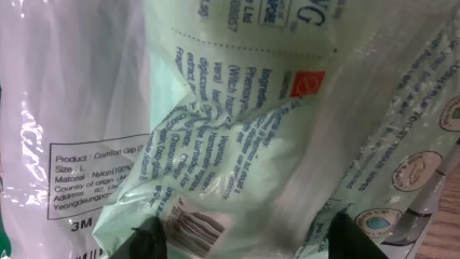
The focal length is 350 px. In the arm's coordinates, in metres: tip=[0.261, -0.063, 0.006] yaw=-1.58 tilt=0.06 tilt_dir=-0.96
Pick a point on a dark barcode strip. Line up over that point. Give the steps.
Dark barcode strip: pixel (197, 231)
Where the gripper would land: (253, 236)
Offset right in the picture ≈ -0.014 m
Offset up in the picture ≈ 0.010 m
Picture right, in the arm's axes = (cos(yaw), sin(yaw)) = (cos(-1.58), sin(-1.58)) = (-0.009, -1.000)
Picture up, in the arm's axes = (-sin(yaw), cos(yaw)) = (1.000, -0.009)
Move = offset right · picture right + offset up · picture up = -0.014 · (-0.009, -1.000) + 0.010 · (1.000, -0.009) = (0.010, 0.014) m
Goal = tip + move = (0.261, -0.063) + (0.010, 0.014) = (0.271, -0.049) m
Distance to move = √(0.010² + 0.014²) = 0.017 m
Lined up before the move (within 0.02 m)? 0.017 < 0.02, so yes
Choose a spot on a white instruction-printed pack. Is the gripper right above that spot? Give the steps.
White instruction-printed pack: pixel (252, 67)
Where the gripper would land: (253, 236)
Offset right in the picture ≈ -0.001 m
Offset up in the picture ≈ 0.051 m
Picture right, in the arm's axes = (cos(yaw), sin(yaw)) = (cos(-1.58), sin(-1.58)) = (-0.009, -1.000)
Picture up, in the arm's axes = (-sin(yaw), cos(yaw)) = (1.000, -0.009)
Move = offset right · picture right + offset up · picture up = -0.001 · (-0.009, -1.000) + 0.051 · (1.000, -0.009) = (0.051, 0.001) m
Goal = tip + move = (0.261, -0.063) + (0.051, 0.001) = (0.312, -0.062) m
Distance to move = √(0.051² + 0.001²) = 0.051 m
Lined up (within 0.02 m)? 0.051 ≥ 0.02, so no
